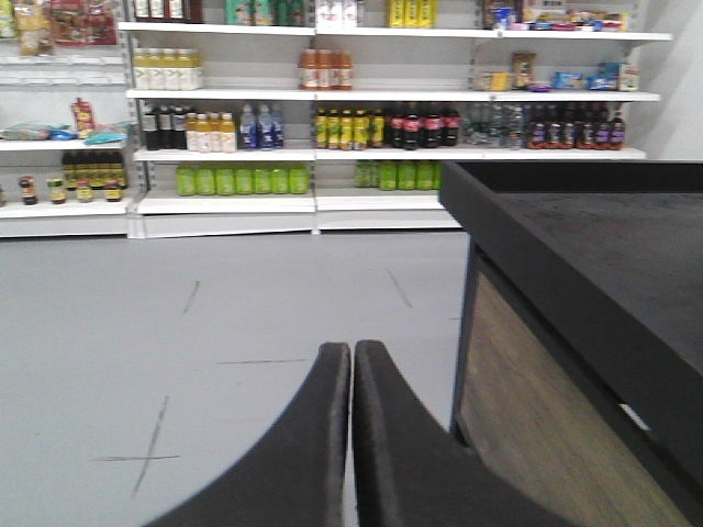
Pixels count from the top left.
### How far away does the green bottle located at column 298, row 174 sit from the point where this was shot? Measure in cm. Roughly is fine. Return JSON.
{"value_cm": 289}

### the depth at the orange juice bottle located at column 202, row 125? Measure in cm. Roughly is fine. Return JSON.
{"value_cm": 265}

